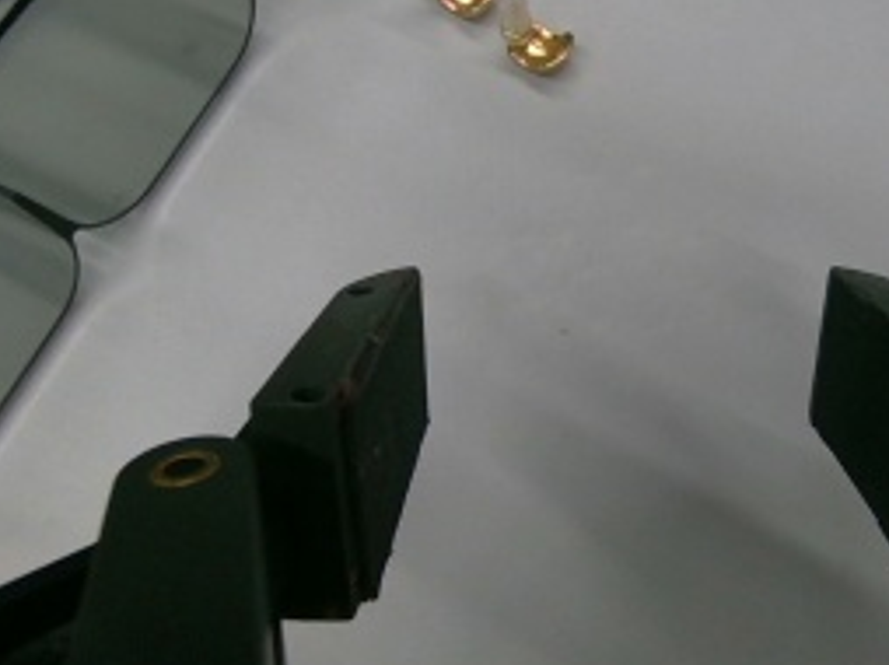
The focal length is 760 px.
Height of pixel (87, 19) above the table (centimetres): 0.0
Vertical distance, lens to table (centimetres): 12.9
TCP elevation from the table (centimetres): 2.0
